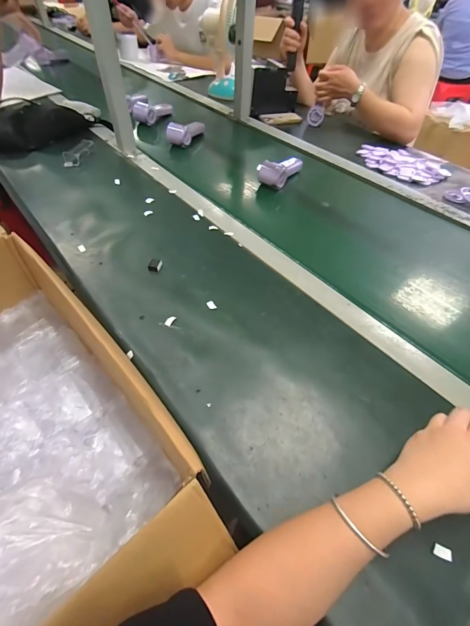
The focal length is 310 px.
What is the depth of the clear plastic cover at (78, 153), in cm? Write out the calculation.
Edge pixels: (63, 164), (94, 144)
Physical size ≈ 10.3 cm
Size in the image = sqrt((94 - 63)^2 + (164 - 144)^2) = 37 px
Depth = focal length * physical size / size in the image = 310 * 10.3 / 37 = 86.3 cm
